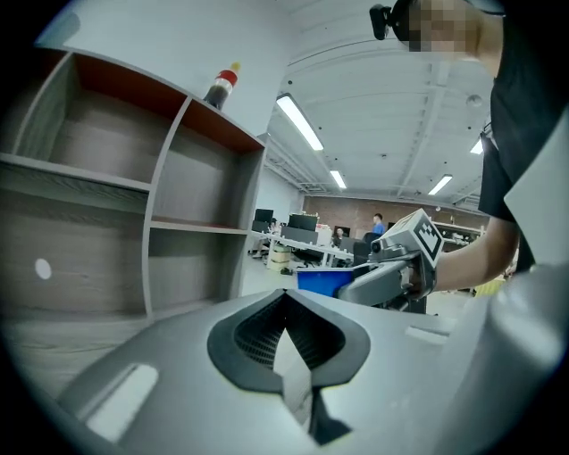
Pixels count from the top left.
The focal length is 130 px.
Relative to the camera, the point at [316, 228] sits at a depth of 2.488 m.
The direct distance between the point at [256, 186] and the point at [313, 153] works out to 3.235 m.
Relative to the camera, the point at [295, 308] sits at a depth of 0.091 m.
The distance of the point at [316, 228] from the point at [158, 225] is about 2.437 m.
